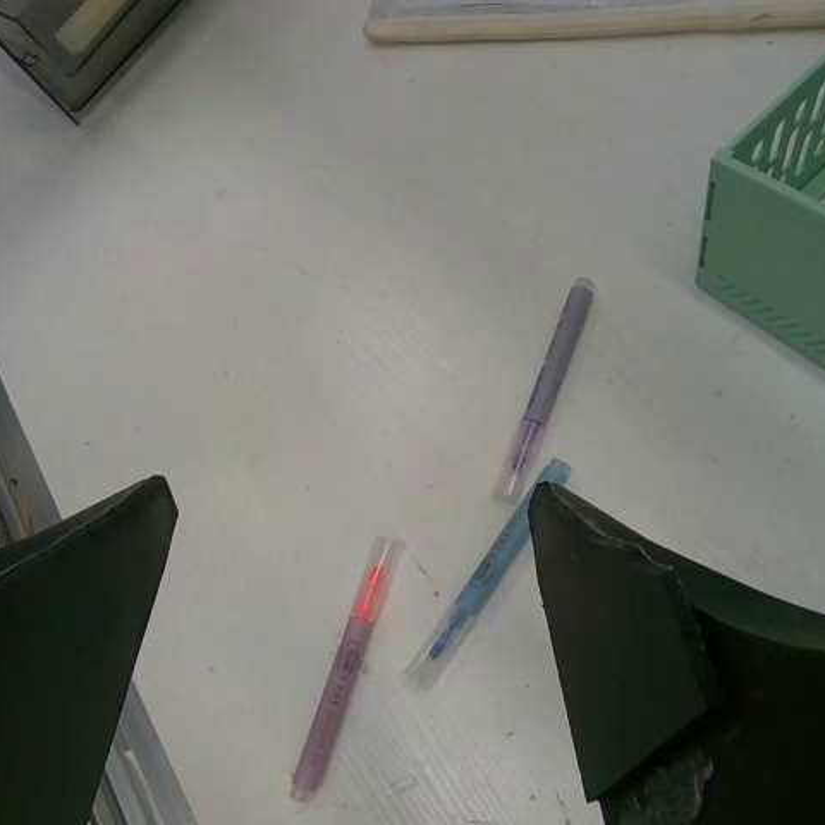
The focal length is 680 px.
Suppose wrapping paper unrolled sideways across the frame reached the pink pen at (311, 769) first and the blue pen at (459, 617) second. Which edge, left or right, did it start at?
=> Left.
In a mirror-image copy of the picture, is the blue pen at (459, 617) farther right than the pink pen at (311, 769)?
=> No.
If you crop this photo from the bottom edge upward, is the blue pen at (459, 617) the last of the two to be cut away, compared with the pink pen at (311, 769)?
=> Yes.
